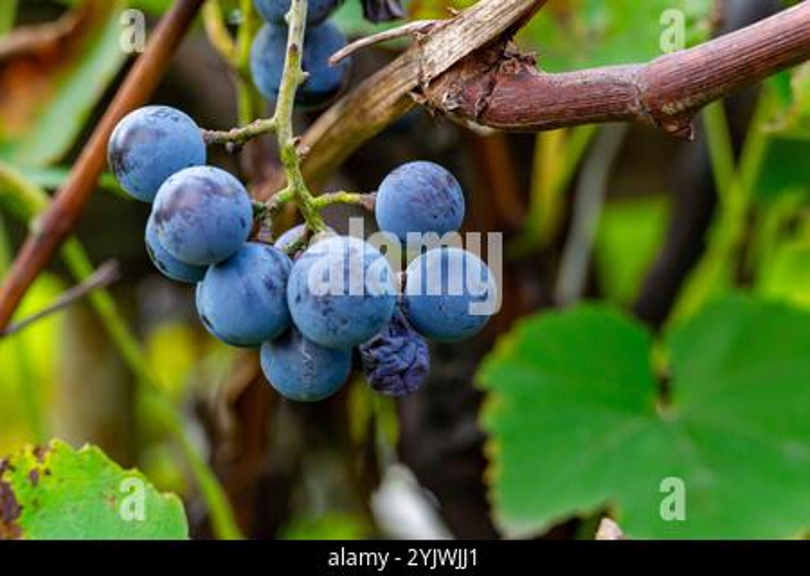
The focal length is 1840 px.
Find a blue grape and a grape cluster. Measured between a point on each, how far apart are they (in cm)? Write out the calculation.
Blue grape: pixel (341, 292), depth ≈ 25.3 cm
Grape cluster: pixel (310, 279), depth ≈ 25.5 cm
Offset in the image plane ≈ 0.5 cm
Depth offset = 25.5 - 25.3 = 0.2 cm
Distance = √(offset in the image plane² + depth offset²) = √(0.5² + 0.2²) = 0.5 cm
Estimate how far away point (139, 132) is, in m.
0.268
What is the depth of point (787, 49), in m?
0.254
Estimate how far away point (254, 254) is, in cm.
26.4
